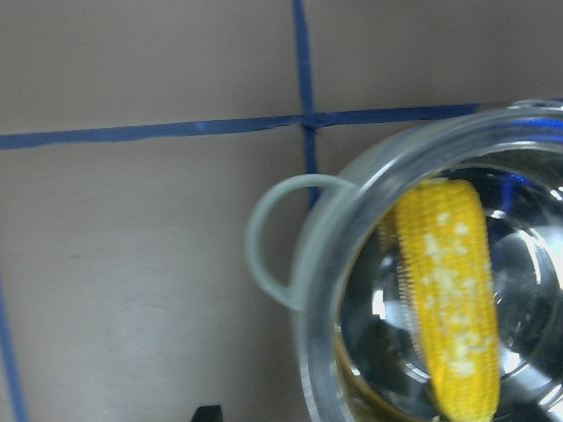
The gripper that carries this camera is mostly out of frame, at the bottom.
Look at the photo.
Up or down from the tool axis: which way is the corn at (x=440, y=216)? The gripper should go up.
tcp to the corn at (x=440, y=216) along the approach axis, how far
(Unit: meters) I'd say 0.152 meters.
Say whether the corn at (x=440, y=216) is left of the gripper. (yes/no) No.
